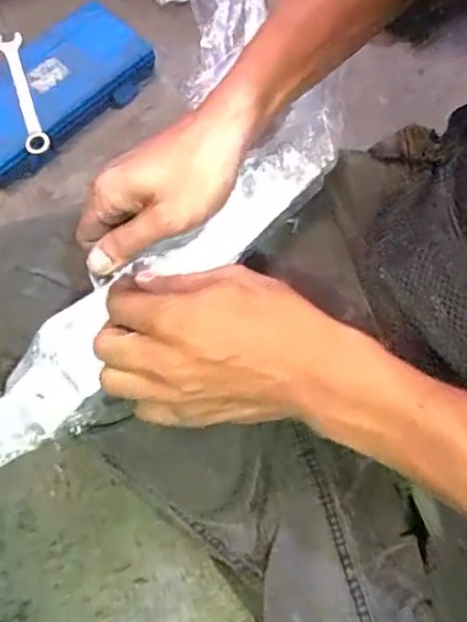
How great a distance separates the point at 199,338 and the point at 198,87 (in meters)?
0.45

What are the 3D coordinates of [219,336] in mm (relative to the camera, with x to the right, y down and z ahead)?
(-8, 11, 323)

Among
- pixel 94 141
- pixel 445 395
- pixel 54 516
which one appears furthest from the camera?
pixel 94 141

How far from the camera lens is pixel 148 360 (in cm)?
33.4

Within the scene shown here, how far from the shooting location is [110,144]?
70.7 cm

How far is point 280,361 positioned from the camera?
0.32 meters

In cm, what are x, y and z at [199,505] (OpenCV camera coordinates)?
(-2.8, 13.7, 47.0)

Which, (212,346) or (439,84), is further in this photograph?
(439,84)

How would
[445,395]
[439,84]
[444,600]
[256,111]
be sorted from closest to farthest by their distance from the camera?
[445,395] < [256,111] < [444,600] < [439,84]

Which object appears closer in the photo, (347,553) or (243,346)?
(243,346)

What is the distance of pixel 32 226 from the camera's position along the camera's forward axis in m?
0.43

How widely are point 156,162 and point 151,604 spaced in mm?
410

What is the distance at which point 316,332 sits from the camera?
1.074 ft

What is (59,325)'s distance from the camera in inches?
14.66

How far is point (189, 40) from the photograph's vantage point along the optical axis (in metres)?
0.77

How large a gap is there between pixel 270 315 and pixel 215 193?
0.08 m

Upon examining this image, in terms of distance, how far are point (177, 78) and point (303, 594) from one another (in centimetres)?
59.1

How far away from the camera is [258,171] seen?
0.41 meters

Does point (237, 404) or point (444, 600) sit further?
point (444, 600)

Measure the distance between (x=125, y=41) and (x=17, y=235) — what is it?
1.383 feet

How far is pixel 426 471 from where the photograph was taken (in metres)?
0.31

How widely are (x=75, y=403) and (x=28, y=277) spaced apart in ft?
0.35

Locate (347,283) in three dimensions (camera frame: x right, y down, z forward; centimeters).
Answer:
(7.9, -2.3, 43.2)
